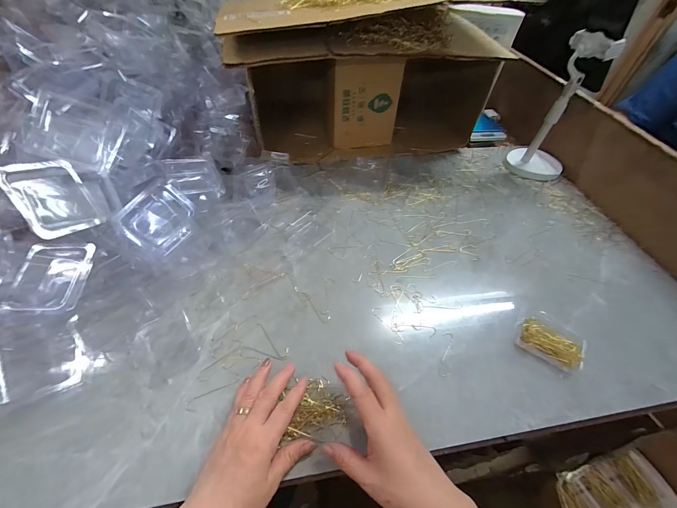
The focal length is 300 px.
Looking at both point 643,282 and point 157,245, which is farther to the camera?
point 643,282

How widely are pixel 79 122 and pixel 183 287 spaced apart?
10.99 inches

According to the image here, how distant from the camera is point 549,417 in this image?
35.5 centimetres

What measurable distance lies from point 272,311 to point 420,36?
1.782 feet

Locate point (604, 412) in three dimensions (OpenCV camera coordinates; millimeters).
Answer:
(334, 199, 372)

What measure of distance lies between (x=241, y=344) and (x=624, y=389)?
1.679ft

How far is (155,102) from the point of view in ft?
1.73

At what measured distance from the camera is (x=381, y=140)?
0.73 meters

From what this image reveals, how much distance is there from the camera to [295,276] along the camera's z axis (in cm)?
47.1

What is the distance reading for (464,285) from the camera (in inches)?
19.11

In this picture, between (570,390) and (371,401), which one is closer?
(371,401)

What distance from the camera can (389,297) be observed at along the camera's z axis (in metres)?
0.46

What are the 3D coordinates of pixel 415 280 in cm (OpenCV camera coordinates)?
(12.5, 4.3, 48.1)

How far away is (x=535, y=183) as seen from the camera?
0.69m

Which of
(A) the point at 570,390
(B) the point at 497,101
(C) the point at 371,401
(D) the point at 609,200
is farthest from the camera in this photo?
(B) the point at 497,101

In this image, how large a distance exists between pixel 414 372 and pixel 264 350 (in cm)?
19.7

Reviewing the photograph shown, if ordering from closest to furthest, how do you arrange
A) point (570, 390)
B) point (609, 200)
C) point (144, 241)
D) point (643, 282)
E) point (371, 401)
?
point (371, 401) → point (570, 390) → point (144, 241) → point (643, 282) → point (609, 200)

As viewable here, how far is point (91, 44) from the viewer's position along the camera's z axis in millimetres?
443

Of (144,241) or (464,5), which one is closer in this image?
(144,241)

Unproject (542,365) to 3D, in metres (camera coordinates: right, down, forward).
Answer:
(0.274, 0.149, 0.399)

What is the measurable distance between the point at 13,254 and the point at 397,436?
1.580 feet

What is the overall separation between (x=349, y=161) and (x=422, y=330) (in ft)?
1.38

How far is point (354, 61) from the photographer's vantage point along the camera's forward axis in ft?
1.90
